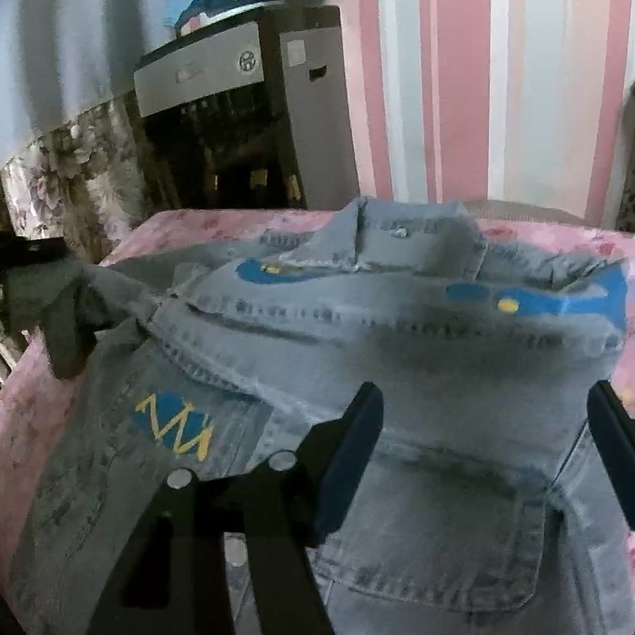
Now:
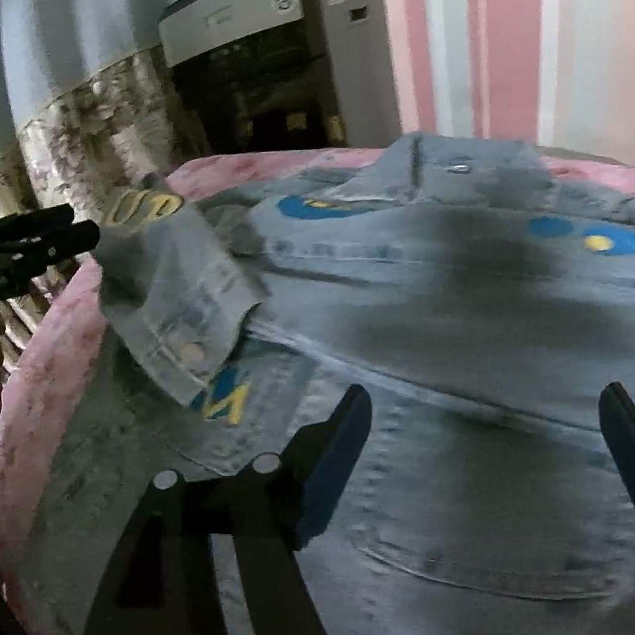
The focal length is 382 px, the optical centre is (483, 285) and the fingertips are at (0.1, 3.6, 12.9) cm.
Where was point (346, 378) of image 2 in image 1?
[297, 422]
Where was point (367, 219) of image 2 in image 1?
[314, 285]
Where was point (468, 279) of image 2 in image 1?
[400, 338]
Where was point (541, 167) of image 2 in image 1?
[473, 230]
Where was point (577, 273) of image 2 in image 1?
[490, 332]
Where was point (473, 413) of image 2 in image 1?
[402, 453]
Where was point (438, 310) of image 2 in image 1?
[375, 364]
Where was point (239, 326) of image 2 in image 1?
[204, 375]
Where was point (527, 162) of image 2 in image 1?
[460, 226]
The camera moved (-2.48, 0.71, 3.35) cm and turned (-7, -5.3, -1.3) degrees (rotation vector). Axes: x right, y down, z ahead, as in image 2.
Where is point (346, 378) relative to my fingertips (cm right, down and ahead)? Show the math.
In image 1: (297, 422)
Lens distortion: too large to triangulate
Depth by eye: about 19.1 cm
Right of the camera: about -7.3 cm
Down from the camera: about 5.0 cm
From the fingertips = (right, down, depth) - fingertips = (-7.3, 5.0, 19.1) - (0.1, 3.6, 12.9) = (-7.4, 1.4, 6.2) cm
If I closed now, would that point be between the fingertips? no
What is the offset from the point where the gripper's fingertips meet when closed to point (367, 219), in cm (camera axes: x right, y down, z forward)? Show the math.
In image 1: (314, 285)
Lens distortion: too large to triangulate
Depth by eye: about 23.1 cm
Right of the camera: about -7.3 cm
Down from the camera: about -4.2 cm
From the fingertips = (right, down, depth) - fingertips = (-7.3, -4.2, 23.1) - (0.1, 3.6, 12.9) = (-7.4, -7.8, 10.2) cm
If I closed now, would that point be between the fingertips? no
